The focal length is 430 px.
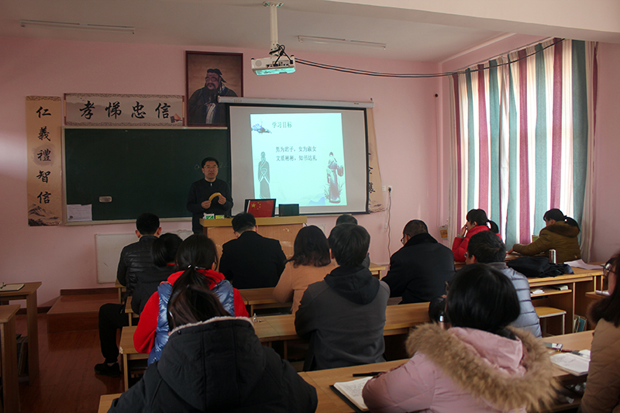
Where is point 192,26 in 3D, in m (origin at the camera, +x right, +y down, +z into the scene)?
(-1.36, -2.09, 5.03)

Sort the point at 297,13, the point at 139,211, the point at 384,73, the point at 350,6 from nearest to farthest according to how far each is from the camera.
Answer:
the point at 350,6 < the point at 297,13 < the point at 139,211 < the point at 384,73

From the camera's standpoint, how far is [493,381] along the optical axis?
3.51 feet

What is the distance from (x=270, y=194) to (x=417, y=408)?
483 cm

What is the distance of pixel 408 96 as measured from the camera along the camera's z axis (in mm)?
6715

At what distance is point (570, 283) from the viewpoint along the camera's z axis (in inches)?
150

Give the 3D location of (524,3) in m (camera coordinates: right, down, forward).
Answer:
(1.77, -1.68, 3.58)

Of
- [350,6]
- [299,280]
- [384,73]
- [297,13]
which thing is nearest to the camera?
[299,280]

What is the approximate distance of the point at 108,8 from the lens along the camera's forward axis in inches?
175

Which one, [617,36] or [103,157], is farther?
[103,157]

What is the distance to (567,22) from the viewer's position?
3.70m

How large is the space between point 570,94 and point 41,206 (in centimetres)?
623

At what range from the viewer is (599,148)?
14.8ft

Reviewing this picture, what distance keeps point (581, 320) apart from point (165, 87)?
204 inches

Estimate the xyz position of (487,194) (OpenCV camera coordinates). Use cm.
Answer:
(243, -17, 596)

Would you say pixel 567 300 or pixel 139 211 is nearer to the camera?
pixel 567 300

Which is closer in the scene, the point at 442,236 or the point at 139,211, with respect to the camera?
the point at 139,211

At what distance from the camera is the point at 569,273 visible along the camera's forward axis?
12.1 feet

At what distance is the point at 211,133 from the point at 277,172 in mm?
1007

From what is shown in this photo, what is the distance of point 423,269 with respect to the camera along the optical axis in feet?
9.86

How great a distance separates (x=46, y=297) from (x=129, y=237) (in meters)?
1.19

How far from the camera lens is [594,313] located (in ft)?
5.50

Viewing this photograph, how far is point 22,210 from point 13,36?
2.05 m
